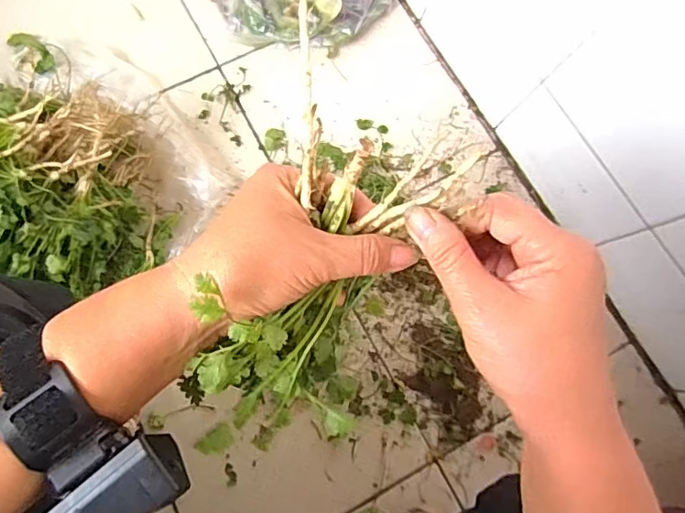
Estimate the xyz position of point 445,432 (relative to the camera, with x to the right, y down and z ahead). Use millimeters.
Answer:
(123, 216, 717)

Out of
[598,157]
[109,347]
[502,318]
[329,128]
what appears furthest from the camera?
[329,128]

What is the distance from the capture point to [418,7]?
807 mm

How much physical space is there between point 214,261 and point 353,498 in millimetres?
525

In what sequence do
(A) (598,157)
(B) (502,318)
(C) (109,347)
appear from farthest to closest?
(A) (598,157) > (B) (502,318) > (C) (109,347)

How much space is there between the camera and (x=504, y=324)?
0.837ft

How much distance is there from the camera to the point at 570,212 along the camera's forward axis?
2.439ft

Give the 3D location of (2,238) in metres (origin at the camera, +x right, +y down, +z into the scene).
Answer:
(-0.369, -0.019, 0.534)

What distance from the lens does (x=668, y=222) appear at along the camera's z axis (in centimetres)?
62.6

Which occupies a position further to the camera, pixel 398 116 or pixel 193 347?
pixel 398 116

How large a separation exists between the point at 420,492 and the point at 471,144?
1.519 feet

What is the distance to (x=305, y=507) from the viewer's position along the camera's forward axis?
672 millimetres

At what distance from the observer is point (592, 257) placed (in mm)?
255

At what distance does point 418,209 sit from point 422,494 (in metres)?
0.527

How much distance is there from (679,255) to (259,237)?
556 millimetres

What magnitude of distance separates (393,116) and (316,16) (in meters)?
0.184

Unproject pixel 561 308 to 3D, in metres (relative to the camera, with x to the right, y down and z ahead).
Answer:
(0.094, 0.021, 0.254)

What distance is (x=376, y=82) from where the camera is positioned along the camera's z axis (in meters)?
0.801

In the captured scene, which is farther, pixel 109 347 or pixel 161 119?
pixel 161 119

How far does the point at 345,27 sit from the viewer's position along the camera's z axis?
29.89 inches

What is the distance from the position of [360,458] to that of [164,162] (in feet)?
1.482

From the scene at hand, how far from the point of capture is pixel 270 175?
10.56 inches

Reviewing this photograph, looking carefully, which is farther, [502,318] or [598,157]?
[598,157]
